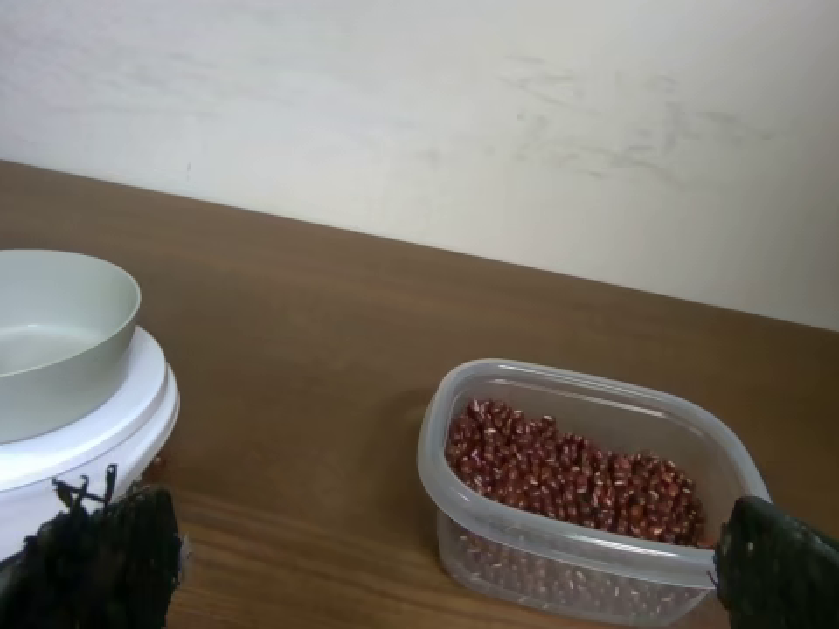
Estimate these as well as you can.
> Please say whether the white bowl at (x=16, y=315) lies to the right of the robot's hand. Yes or no?
No
> distance camera the white bowl at (x=16, y=315)
Tell me briefly.
The distance between the lens and the white bowl at (x=16, y=315) is 313 mm.
